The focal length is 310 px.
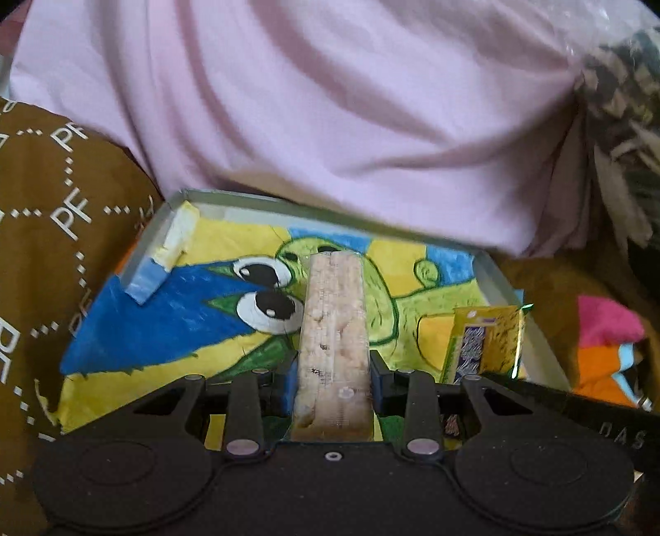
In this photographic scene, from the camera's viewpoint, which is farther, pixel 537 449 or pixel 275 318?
pixel 275 318

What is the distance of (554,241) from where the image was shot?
0.368 meters

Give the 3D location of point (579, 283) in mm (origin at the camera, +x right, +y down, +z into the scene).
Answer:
(285, -2, 274)

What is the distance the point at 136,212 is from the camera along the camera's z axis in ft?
0.657

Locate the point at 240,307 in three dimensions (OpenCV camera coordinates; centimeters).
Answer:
(-6.9, 1.7, 22.3)

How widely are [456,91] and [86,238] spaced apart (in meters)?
0.378

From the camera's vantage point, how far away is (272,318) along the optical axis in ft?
0.735

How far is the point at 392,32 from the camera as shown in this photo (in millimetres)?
244

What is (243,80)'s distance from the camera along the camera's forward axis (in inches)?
9.03

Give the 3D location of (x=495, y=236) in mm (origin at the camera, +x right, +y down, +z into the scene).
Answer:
(201, -60, 342)

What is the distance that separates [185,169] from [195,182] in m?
0.017

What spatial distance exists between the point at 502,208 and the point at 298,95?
28.3 cm

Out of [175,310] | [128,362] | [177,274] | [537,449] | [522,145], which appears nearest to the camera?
[537,449]

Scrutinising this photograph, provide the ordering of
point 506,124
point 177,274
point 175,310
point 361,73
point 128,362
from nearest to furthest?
1. point 128,362
2. point 175,310
3. point 177,274
4. point 361,73
5. point 506,124

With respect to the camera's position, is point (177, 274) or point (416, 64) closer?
point (177, 274)

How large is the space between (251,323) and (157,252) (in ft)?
0.326

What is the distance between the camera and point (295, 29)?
22.0cm

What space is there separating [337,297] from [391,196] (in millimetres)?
183

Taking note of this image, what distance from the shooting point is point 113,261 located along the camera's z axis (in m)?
0.178

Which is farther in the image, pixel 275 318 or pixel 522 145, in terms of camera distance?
pixel 522 145

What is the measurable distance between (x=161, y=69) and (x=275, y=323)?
0.842ft

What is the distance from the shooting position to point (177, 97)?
220 mm

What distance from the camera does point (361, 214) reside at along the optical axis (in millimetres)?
299
